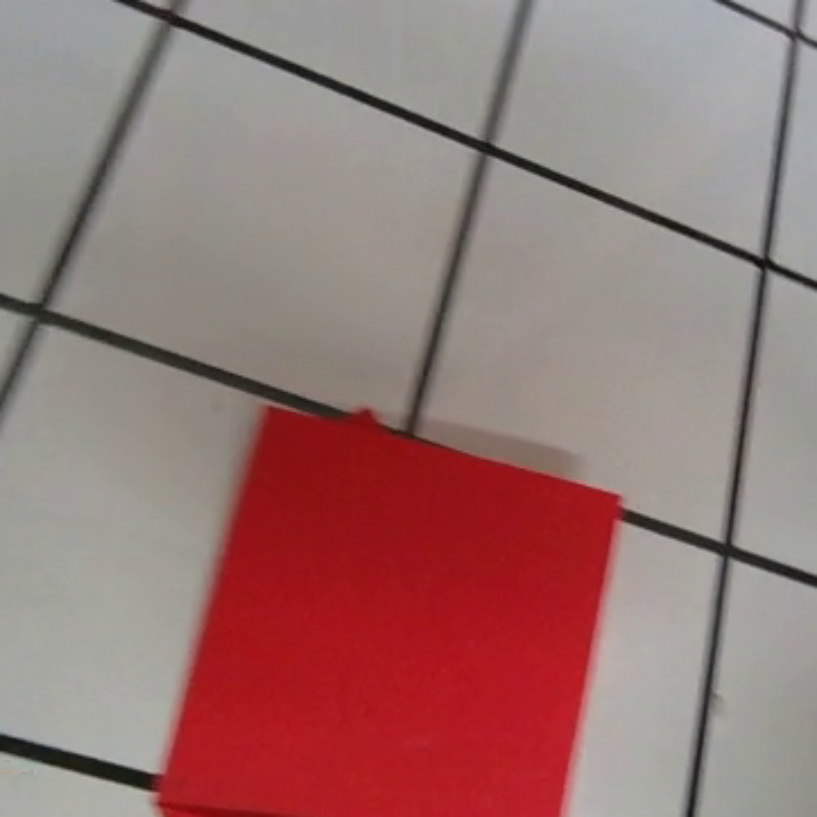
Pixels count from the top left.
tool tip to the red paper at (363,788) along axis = 3.4 in
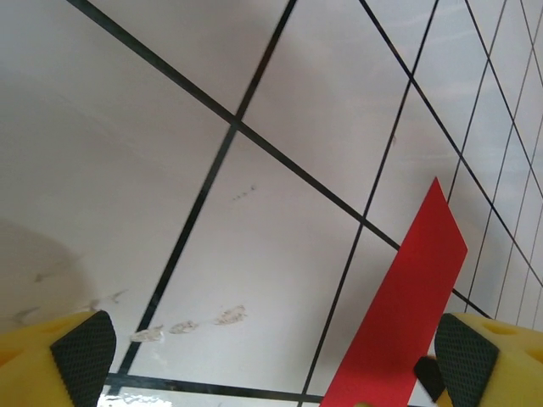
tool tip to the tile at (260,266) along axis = 2.0 in
